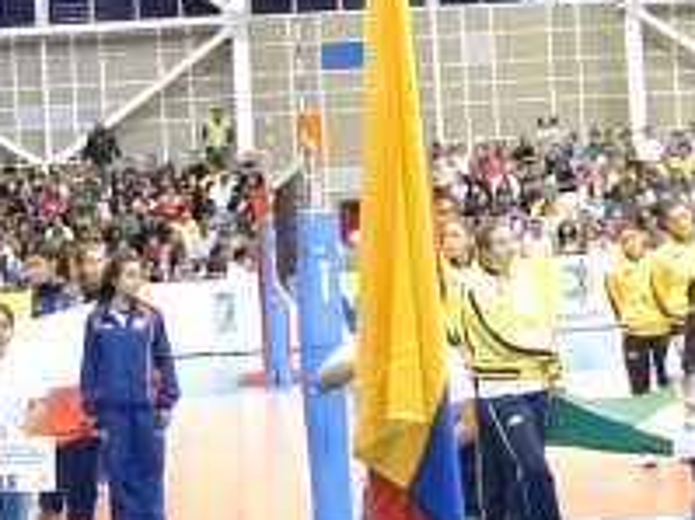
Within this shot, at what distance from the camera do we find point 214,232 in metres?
31.5

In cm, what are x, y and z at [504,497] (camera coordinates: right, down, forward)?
(84, 127, 1295)

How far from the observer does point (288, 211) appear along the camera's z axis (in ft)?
83.6

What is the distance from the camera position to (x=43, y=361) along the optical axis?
14.1m

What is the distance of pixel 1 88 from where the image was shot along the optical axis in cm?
3707

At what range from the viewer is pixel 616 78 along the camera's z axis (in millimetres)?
37306

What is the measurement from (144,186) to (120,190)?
420 millimetres

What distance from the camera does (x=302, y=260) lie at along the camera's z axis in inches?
676

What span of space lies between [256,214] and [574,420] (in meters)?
17.9

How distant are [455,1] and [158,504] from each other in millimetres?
24501

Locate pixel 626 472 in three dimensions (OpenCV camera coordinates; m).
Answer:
(1.84, 1.40, 15.92)

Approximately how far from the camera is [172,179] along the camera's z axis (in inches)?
1361

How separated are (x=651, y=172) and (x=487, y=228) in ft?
68.0

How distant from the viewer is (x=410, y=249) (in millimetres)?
6921

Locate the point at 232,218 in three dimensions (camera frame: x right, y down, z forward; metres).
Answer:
(-1.51, -0.55, 32.24)

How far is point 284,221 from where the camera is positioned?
2591 cm
